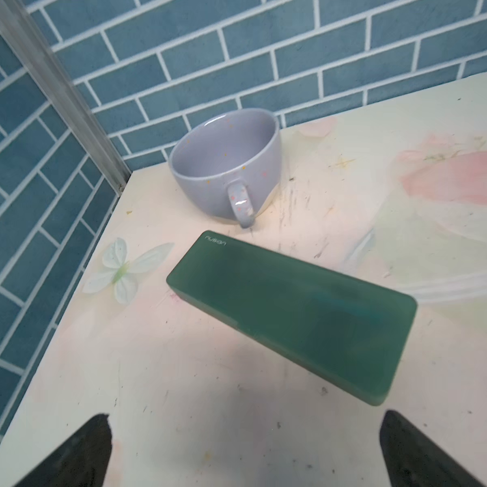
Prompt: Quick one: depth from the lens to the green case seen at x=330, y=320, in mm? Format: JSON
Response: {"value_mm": 199}

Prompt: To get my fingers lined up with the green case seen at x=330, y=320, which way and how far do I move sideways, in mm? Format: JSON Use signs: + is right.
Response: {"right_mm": 61}

